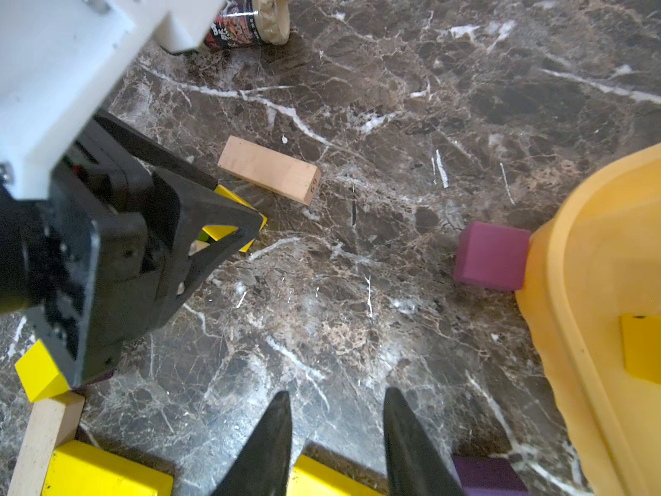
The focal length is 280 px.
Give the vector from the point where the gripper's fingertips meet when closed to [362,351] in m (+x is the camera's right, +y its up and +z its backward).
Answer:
(0.019, -0.014, -0.088)

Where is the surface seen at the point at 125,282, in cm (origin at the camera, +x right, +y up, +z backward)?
(-6.4, -1.0, -8.8)

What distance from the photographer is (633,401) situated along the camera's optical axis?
0.147m

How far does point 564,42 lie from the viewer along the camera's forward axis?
185mm

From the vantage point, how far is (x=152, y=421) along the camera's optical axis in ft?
0.677

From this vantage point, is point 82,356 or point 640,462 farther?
point 640,462

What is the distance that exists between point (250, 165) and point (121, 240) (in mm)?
136

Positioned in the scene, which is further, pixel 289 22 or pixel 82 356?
pixel 289 22

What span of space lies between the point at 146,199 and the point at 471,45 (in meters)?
0.229

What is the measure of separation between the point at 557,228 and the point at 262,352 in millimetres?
181

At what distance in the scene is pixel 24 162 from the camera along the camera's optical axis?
0.225 feet

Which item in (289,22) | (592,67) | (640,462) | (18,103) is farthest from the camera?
(289,22)

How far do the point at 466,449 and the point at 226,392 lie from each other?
15.8 centimetres

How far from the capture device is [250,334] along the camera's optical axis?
201mm

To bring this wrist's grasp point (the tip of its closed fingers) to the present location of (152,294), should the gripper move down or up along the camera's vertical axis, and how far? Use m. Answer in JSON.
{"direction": "up", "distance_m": 0.034}

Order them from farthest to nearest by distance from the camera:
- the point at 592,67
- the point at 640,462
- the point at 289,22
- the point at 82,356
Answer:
the point at 289,22 → the point at 592,67 → the point at 640,462 → the point at 82,356

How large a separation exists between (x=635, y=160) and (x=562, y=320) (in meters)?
0.067

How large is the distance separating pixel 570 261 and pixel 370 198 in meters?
0.125

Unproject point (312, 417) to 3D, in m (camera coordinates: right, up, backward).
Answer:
(-0.011, -0.104, -0.184)

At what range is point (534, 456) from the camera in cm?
15.6

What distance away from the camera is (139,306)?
0.100 metres

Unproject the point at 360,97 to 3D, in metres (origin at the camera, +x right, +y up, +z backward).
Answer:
(0.023, 0.106, -0.210)

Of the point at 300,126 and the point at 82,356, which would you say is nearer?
the point at 82,356

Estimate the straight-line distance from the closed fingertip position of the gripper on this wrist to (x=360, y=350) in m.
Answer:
0.091

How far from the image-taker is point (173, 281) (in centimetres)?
11.4

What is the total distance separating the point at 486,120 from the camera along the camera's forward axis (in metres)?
0.188

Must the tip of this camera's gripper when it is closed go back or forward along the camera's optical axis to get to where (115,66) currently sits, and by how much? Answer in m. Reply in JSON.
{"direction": "back", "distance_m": 0.025}
